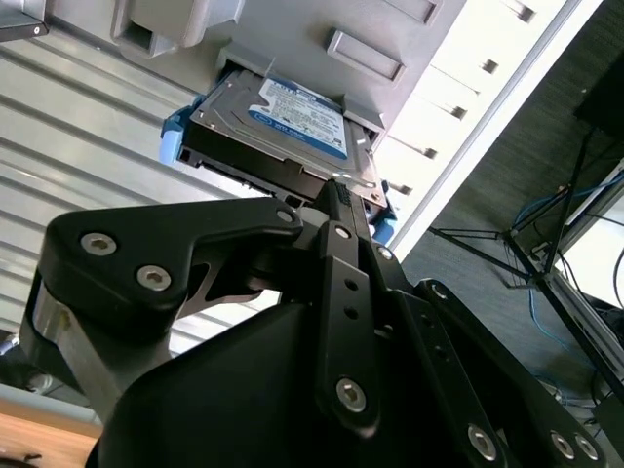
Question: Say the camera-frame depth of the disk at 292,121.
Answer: roughly 21.8 centimetres

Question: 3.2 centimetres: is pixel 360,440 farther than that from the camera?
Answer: yes

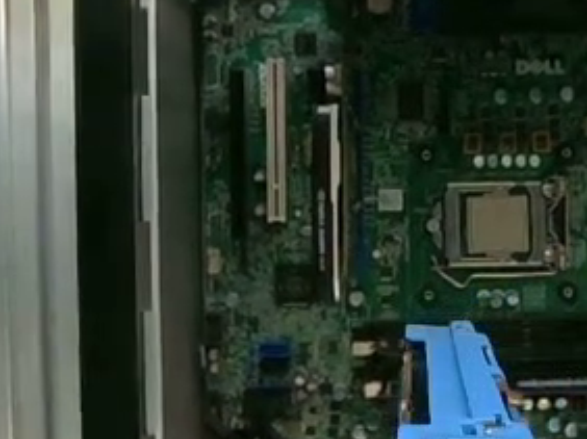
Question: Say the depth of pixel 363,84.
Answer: roughly 43.9 centimetres

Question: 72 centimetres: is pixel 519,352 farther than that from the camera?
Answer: no

